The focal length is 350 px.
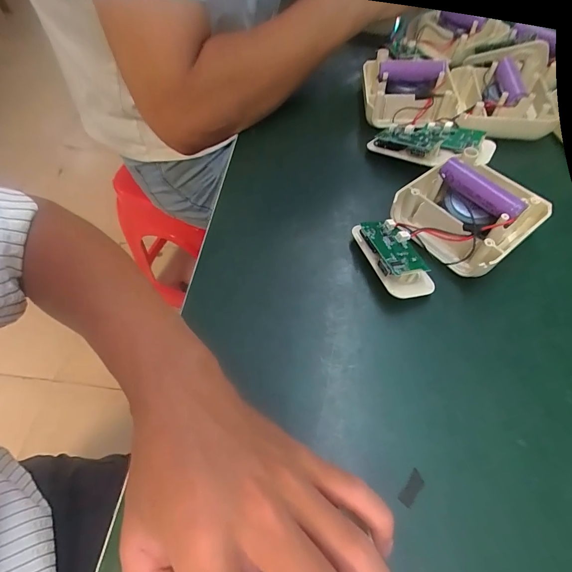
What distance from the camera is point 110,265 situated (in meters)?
0.29

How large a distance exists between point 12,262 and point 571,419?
0.39m

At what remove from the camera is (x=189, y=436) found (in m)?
0.17

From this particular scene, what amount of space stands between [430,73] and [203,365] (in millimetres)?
405

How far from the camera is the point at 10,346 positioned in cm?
98.0

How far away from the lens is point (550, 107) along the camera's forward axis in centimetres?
33.7

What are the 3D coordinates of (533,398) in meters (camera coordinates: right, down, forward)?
(0.156, 0.071, 0.220)

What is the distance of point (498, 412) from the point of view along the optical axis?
216mm

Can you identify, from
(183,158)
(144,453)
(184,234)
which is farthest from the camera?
(184,234)

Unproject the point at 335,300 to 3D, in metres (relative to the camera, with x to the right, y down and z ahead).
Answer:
(0.037, 0.011, 0.265)

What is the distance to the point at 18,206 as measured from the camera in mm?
260

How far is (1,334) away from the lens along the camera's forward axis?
3.182 ft

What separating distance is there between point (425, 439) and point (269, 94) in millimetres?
372

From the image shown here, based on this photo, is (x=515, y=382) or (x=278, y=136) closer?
(x=515, y=382)

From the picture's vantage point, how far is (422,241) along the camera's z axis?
28.0 cm

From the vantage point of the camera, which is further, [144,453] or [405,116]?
[405,116]

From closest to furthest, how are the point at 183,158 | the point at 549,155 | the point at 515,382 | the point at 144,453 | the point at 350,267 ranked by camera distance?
the point at 144,453 → the point at 515,382 → the point at 350,267 → the point at 549,155 → the point at 183,158

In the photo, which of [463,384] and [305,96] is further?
[305,96]

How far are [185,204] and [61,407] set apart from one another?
79.4 centimetres

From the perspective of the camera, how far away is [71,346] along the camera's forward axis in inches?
37.51

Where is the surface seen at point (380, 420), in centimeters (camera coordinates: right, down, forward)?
(6.0, 8.5, 21.9)

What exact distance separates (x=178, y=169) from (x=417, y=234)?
47.9 centimetres

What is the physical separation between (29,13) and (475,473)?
2.08 m
